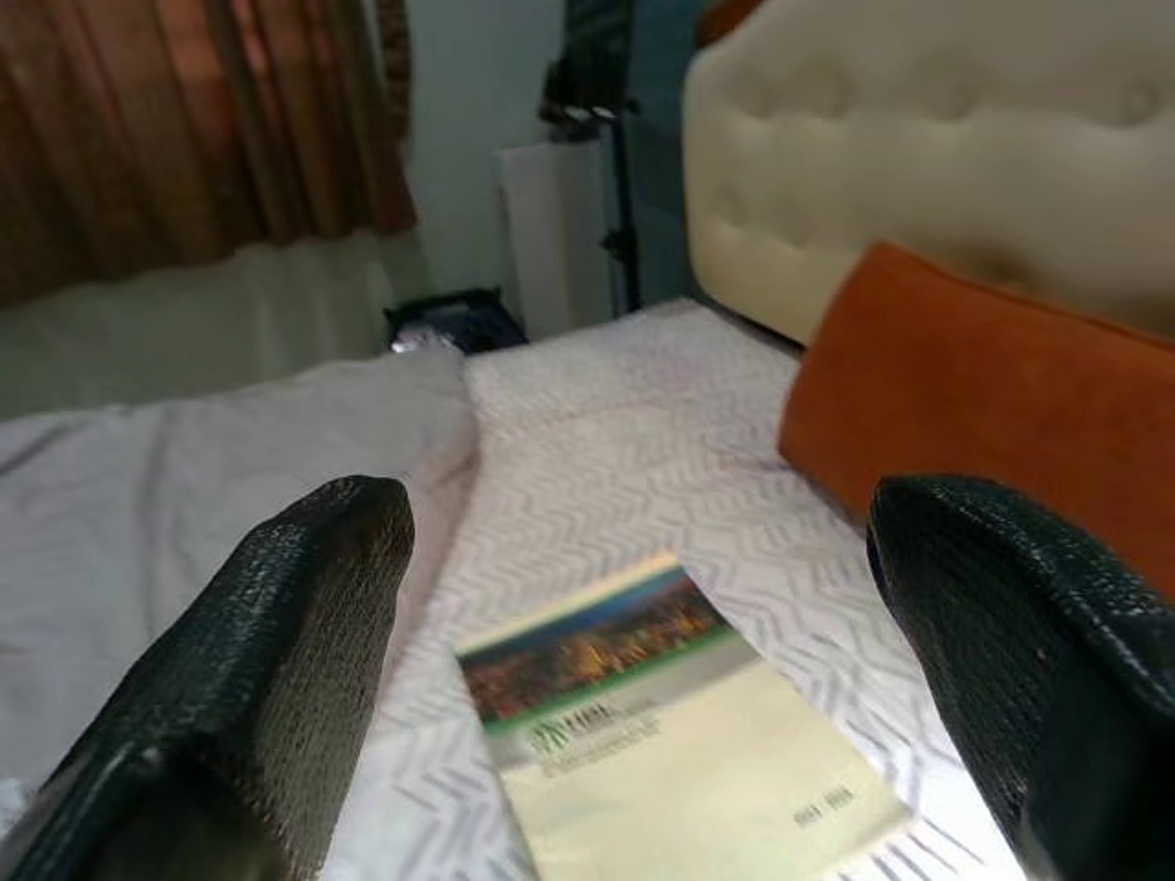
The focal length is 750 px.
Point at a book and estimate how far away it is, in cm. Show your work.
Position in the image: (654, 751)
Opposite edges: (516, 818), (795, 690)
Size in pixels = √((795 - 516)² + (818 - 690)²) = 307 px
Actual size ≈ 20.2 cm
Depth = focal length · actual size / size in pixels = 750 · 20.2 / 307 = 49.3 cm
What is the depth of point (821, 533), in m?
0.66
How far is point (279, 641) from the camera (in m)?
0.06
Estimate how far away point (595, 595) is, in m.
0.63
